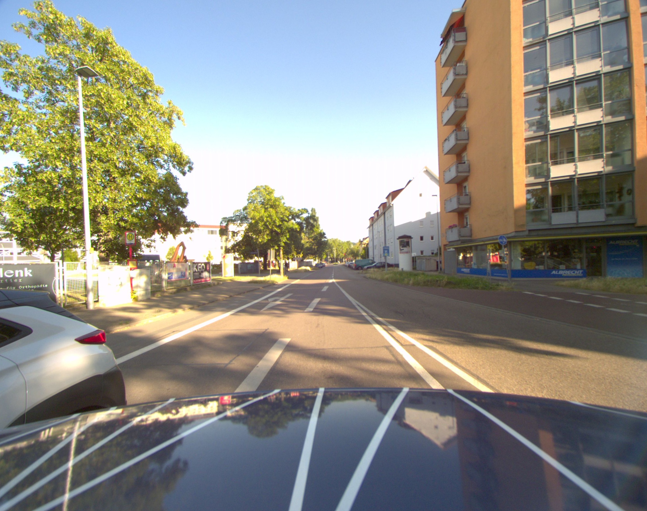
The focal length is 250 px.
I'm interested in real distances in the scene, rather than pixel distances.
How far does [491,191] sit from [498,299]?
11822 mm

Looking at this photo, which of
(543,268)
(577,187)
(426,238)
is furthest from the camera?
(426,238)

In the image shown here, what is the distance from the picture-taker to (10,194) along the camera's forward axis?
39.0ft

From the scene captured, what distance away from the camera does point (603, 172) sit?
1388cm

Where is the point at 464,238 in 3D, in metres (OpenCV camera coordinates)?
(11.96, -1.43, 21.32)

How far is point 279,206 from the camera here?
24.4m

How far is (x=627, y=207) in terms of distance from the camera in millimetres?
13968

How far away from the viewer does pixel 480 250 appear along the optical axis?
26056mm

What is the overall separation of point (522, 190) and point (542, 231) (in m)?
2.72

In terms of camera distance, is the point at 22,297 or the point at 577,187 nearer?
the point at 22,297

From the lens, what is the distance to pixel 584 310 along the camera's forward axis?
8043 mm

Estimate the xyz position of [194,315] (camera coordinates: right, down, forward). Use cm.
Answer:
(-466, 217, 887)

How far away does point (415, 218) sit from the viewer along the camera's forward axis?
4733 centimetres

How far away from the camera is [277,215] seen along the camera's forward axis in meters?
23.7

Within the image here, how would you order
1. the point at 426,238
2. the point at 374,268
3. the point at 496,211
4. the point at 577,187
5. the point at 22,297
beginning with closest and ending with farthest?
1. the point at 22,297
2. the point at 577,187
3. the point at 496,211
4. the point at 374,268
5. the point at 426,238

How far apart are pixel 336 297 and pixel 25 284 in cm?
1076

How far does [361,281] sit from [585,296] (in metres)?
13.4

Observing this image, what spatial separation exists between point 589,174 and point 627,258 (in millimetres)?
5416

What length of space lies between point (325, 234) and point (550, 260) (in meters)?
51.3

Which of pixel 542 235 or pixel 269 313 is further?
pixel 542 235

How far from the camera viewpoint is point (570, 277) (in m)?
15.1

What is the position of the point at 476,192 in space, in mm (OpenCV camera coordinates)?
(12450, -5116, 20580)

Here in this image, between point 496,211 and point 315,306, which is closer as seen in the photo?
point 315,306
